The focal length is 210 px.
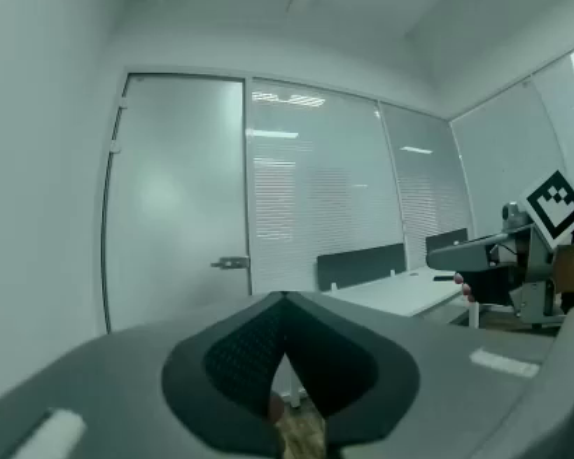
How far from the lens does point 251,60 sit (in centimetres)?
128.2

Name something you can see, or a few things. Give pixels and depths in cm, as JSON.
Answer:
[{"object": "door", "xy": [179, 206], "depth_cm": 115.1}]

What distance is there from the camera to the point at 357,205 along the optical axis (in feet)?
4.969

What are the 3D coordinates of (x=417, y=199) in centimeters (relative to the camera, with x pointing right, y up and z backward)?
(117.9, 23.4, -170.6)

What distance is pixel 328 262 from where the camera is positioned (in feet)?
4.482

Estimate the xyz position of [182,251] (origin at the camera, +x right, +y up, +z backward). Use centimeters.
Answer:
(-59.7, -14.0, -115.1)

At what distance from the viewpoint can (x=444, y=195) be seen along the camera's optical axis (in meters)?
1.842

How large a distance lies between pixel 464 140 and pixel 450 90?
0.652 metres

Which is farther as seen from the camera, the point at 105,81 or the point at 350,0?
the point at 350,0

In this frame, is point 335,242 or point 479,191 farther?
point 479,191

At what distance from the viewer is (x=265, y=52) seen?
51.95 inches

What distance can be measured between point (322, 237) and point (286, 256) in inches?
11.17

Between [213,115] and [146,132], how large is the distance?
0.457m

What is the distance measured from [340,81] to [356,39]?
814 mm

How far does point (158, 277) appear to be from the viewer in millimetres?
1103

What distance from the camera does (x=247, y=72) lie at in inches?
49.75

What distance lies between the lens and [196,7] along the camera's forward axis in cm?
113.3
